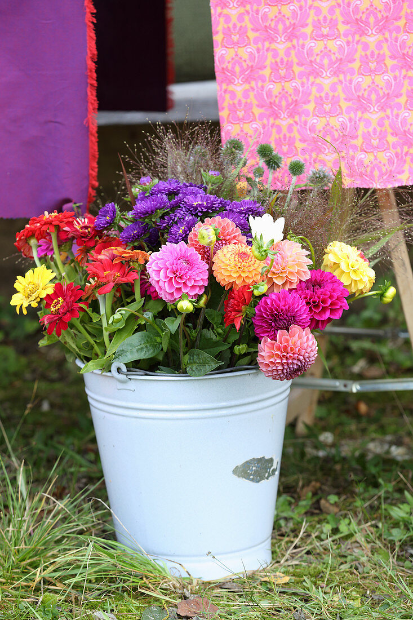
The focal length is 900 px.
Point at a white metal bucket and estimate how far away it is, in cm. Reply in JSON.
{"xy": [191, 465], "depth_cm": 124.6}
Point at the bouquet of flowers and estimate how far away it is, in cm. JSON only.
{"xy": [194, 273], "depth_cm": 112.4}
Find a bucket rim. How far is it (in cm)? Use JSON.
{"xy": [176, 377], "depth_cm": 120.6}
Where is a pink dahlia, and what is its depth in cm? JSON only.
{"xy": [177, 271], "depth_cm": 112.1}
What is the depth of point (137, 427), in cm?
124.6
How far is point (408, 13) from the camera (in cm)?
132.2
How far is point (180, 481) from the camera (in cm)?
125.3
